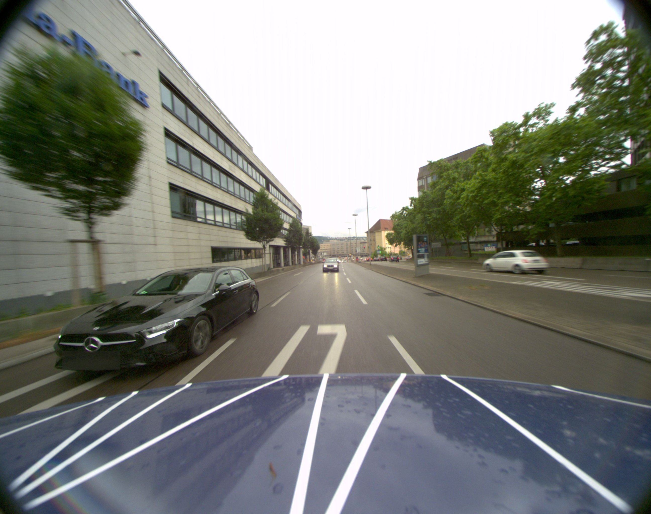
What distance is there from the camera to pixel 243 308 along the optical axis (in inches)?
222

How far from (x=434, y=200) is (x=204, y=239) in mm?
34417

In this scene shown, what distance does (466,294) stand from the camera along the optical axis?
8433 mm

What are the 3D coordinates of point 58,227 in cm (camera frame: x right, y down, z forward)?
(-1083, -128, 921)

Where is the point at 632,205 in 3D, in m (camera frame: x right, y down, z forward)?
(28.28, -5.03, 21.19)

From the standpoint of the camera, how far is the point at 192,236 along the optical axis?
17457 millimetres

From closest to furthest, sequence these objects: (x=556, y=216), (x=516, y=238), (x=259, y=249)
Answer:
(x=556, y=216) → (x=259, y=249) → (x=516, y=238)

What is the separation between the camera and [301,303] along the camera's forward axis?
8.39 meters

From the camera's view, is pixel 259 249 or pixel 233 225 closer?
pixel 233 225

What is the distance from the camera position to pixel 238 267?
2486 centimetres

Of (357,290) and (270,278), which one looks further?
(270,278)

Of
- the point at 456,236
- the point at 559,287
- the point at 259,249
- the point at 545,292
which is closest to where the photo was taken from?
the point at 545,292

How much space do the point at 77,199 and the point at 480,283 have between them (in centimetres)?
1415

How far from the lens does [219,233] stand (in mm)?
21410

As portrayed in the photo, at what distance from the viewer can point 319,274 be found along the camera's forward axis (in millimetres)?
21055

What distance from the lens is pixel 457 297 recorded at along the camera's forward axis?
820cm

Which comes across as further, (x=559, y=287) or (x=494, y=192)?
(x=494, y=192)

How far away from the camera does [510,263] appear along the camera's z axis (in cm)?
1444

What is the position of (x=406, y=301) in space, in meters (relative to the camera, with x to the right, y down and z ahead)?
(2.80, 1.49, 8.05)

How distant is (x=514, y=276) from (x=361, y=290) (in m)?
10.2

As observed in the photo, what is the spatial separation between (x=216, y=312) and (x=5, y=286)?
9.34 meters

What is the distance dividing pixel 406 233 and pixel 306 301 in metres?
49.0

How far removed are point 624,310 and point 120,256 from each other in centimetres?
1857
